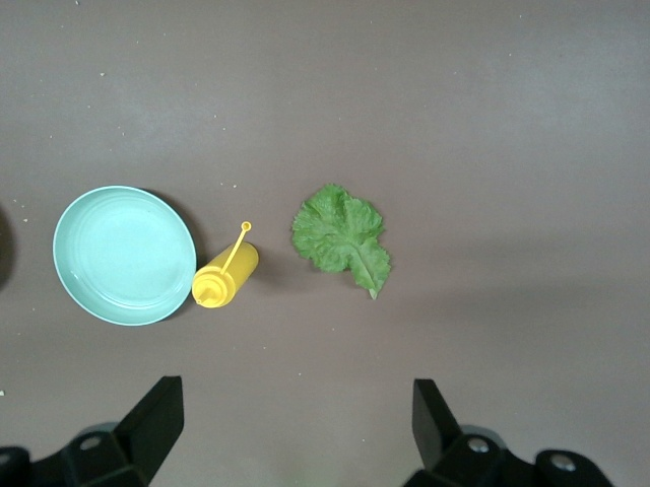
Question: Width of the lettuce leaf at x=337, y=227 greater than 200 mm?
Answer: no

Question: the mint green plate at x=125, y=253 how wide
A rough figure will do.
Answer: 197 mm

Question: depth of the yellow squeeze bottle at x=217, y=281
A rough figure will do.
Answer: 409 mm

